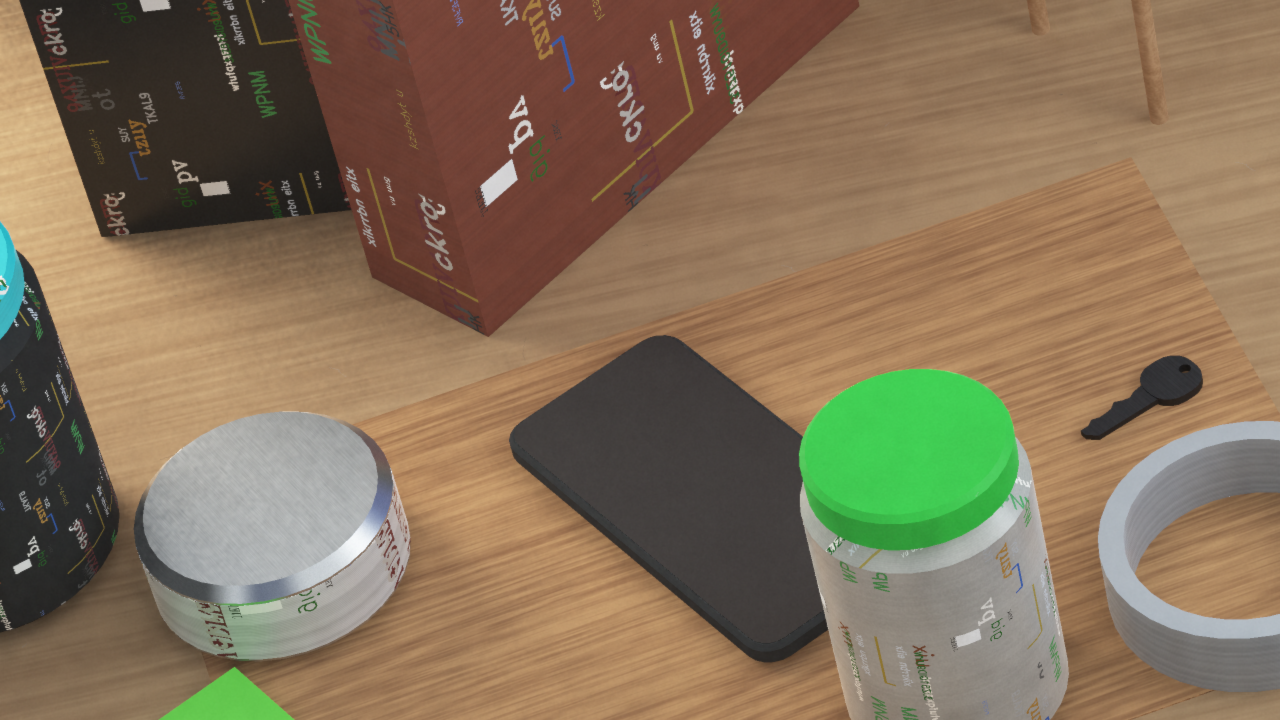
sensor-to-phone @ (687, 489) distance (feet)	5.6
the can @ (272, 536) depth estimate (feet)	5.6
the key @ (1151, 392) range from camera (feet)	5.6
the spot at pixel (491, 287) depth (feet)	5.9
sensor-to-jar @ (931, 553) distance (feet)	5.1
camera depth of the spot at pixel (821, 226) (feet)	5.9
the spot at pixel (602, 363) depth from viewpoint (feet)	5.8
